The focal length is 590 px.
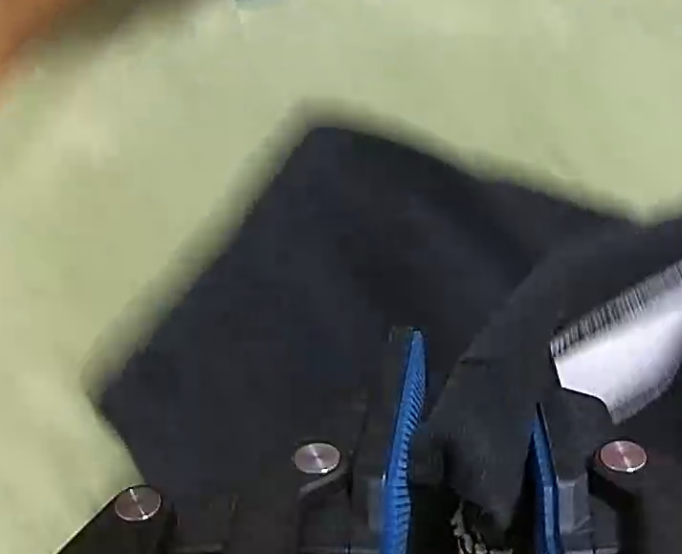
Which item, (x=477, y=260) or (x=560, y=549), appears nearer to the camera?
(x=560, y=549)

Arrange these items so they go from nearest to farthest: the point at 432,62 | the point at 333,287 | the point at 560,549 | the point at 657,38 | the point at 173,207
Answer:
the point at 560,549, the point at 333,287, the point at 173,207, the point at 432,62, the point at 657,38

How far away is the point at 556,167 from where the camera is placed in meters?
0.328

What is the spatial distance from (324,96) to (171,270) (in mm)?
162

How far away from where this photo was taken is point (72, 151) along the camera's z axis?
0.321 m

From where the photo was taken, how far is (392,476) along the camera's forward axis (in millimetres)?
78

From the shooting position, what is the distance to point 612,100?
0.380 meters

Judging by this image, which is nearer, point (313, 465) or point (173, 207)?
point (313, 465)

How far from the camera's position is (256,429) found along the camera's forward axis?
215 mm

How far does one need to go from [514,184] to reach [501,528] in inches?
9.97

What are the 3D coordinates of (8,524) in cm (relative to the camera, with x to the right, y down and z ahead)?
(-13.1, 9.6, 18.5)

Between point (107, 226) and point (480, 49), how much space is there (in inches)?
11.79

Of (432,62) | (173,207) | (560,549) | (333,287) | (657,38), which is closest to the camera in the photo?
(560,549)

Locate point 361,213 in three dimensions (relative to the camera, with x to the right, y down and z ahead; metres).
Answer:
(0.009, -0.030, 0.280)

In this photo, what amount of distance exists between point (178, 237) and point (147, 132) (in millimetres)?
91

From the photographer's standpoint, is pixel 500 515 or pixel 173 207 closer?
pixel 500 515

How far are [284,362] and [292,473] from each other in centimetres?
15.4

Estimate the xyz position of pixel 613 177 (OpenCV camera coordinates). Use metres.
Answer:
(0.163, -0.058, 0.324)

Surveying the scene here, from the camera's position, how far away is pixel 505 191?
0.967ft

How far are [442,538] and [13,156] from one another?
13.01 inches

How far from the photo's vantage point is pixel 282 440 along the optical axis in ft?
0.694

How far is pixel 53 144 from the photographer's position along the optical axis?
12.71 inches

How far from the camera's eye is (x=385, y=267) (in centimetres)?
26.0
